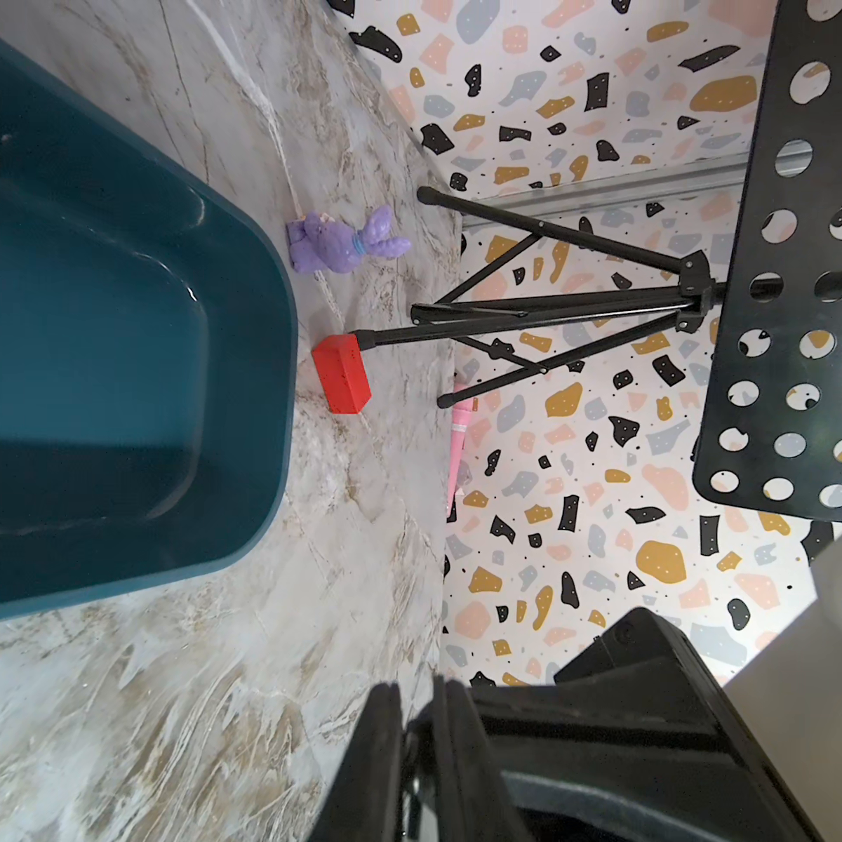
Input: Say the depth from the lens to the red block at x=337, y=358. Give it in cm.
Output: around 37.7 cm
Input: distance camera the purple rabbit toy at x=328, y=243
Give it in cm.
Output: around 33.5 cm
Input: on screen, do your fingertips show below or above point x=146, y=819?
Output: above
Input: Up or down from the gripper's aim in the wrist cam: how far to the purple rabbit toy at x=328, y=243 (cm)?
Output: up 5.2 cm
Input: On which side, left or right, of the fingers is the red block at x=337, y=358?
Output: left
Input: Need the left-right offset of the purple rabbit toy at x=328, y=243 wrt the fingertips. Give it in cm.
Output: left 6.5 cm
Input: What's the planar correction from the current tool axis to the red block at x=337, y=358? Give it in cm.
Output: left 6.6 cm, then down 2.9 cm
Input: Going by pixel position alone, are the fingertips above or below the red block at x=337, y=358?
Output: below
